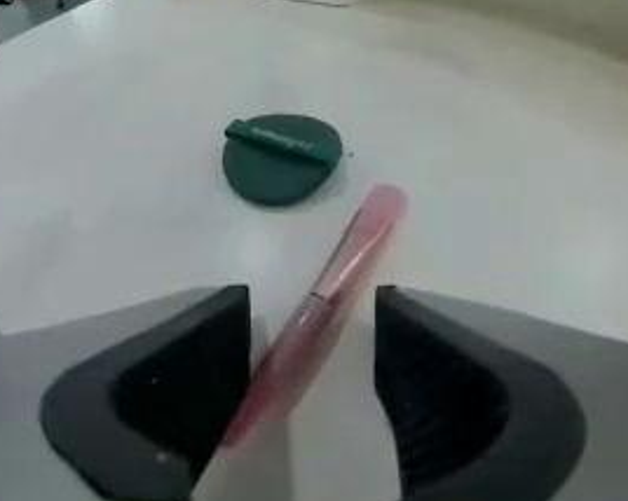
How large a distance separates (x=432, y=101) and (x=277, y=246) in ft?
0.39

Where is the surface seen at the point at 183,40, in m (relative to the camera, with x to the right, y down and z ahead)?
(-0.105, -0.157, 0.233)

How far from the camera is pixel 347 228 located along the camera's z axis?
0.15 metres

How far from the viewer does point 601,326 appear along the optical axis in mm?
116

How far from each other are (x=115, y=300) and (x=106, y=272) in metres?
0.01

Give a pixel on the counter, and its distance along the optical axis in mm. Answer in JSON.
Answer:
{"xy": [586, 153], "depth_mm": 154}

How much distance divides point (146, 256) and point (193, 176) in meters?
0.04

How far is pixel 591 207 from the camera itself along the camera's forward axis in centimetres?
13.9

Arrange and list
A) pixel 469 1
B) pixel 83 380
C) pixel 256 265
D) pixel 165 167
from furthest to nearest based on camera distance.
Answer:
pixel 469 1 → pixel 165 167 → pixel 256 265 → pixel 83 380

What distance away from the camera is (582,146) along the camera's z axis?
6.13 inches

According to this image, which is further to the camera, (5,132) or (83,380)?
(5,132)

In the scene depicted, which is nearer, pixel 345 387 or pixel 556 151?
pixel 345 387

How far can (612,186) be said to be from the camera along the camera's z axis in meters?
0.14

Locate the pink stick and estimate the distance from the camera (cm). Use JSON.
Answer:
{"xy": [347, 244], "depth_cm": 14.1}

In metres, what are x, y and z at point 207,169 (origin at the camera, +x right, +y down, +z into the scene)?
(-0.052, -0.037, 0.166)

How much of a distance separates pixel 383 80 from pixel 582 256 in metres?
0.14

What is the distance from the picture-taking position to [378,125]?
0.569ft

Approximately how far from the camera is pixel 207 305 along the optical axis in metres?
0.11

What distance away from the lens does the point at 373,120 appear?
0.575ft
